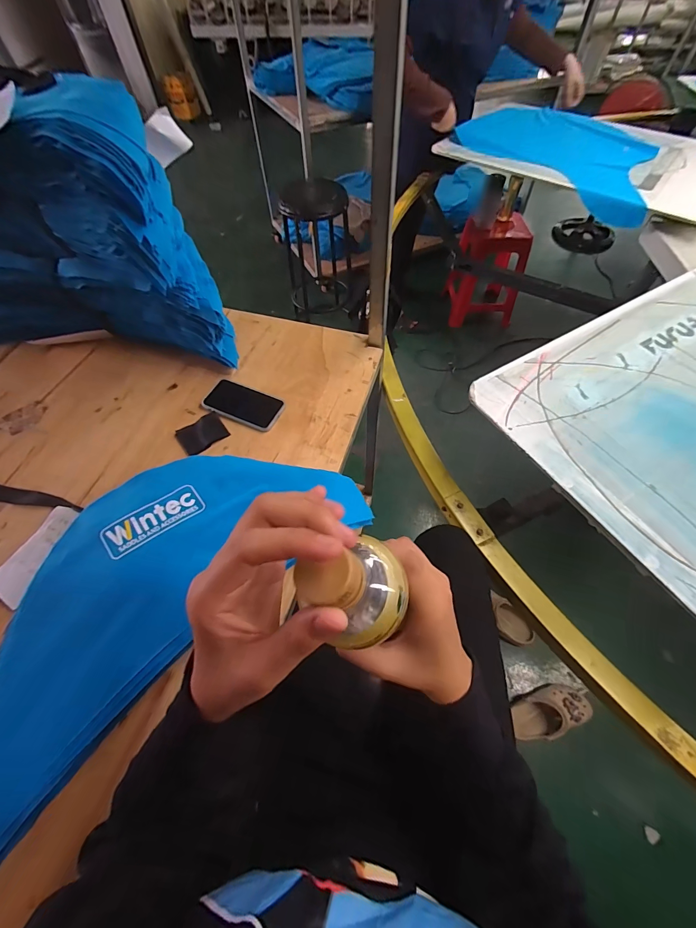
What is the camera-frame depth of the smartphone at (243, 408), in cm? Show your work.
Edge pixels: (209, 392), (277, 419)
Real span across the view ≈ 13.4 cm
Span in the image = √((277 - 209)² + (419 - 392)²) = 73 px
Focal length ≈ 350 px
Distance = focal length × real span / span in the image = 350 × 13.4 / 73 = 64.2 cm
